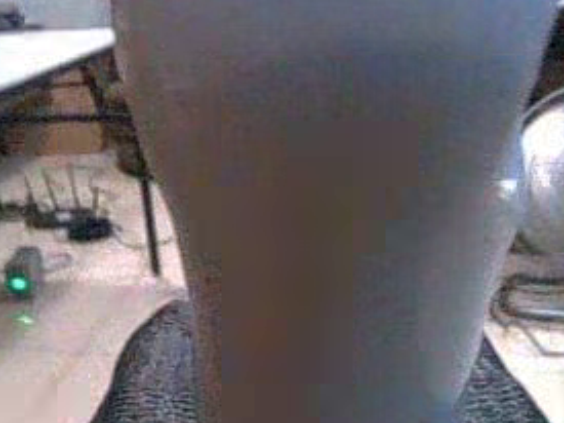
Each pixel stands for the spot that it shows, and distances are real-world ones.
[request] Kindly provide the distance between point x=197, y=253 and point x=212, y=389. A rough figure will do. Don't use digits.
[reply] one centimetre
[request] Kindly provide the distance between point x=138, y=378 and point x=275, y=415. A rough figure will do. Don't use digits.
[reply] two centimetres
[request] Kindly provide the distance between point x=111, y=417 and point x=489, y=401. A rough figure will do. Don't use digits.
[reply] three centimetres
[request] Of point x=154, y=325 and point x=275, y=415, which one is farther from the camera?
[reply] point x=154, y=325
